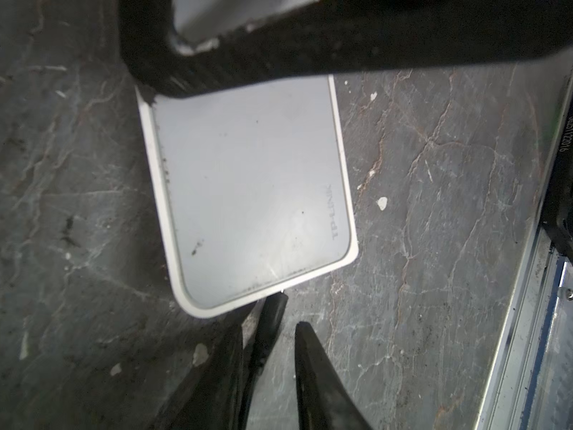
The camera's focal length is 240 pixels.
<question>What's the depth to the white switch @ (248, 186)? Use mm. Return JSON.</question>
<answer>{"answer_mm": 79}</answer>
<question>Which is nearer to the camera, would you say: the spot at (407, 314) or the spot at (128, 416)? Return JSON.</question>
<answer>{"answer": "spot at (128, 416)"}</answer>
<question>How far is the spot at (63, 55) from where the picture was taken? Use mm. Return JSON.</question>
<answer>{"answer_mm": 69}</answer>
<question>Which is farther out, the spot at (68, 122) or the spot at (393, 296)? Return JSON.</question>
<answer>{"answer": "spot at (393, 296)"}</answer>
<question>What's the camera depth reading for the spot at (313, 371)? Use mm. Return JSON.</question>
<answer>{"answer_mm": 71}</answer>
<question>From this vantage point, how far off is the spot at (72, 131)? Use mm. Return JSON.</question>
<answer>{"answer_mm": 71}</answer>
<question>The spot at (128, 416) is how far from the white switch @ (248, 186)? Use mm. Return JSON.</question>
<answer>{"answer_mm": 83}</answer>
